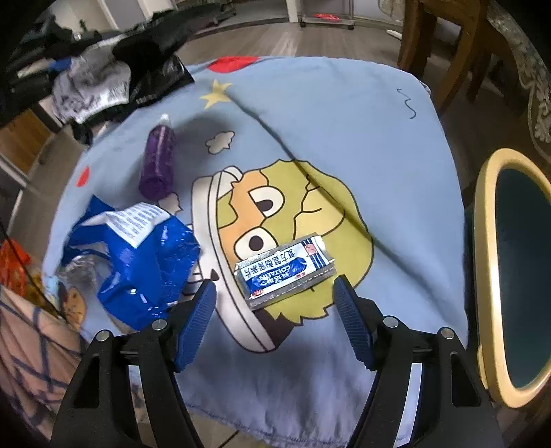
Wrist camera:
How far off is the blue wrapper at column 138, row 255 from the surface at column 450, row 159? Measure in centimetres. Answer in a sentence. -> The estimated distance from the blue wrapper at column 138, row 255 to the surface at column 450, row 159 is 25.6 centimetres.
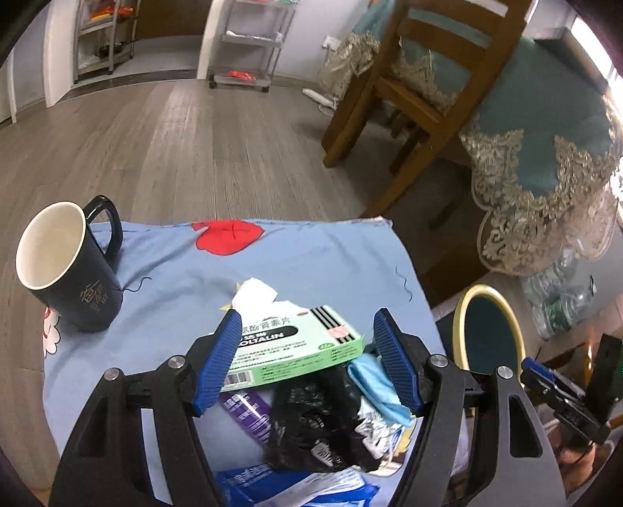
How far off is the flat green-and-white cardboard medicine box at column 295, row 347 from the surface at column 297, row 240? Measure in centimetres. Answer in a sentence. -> The estimated distance from the flat green-and-white cardboard medicine box at column 295, row 347 to the surface at column 297, row 240 is 16.9 centimetres.
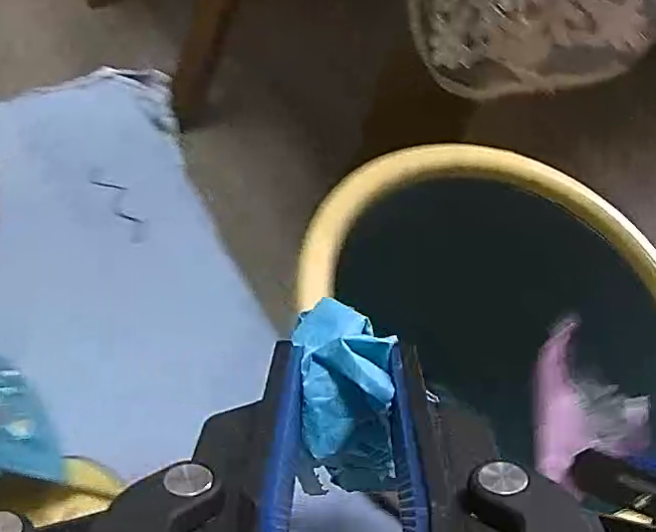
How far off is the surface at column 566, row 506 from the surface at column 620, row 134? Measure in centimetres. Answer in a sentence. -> The estimated distance from the surface at column 566, row 506 to the surface at column 620, row 134 is 106.9 centimetres.
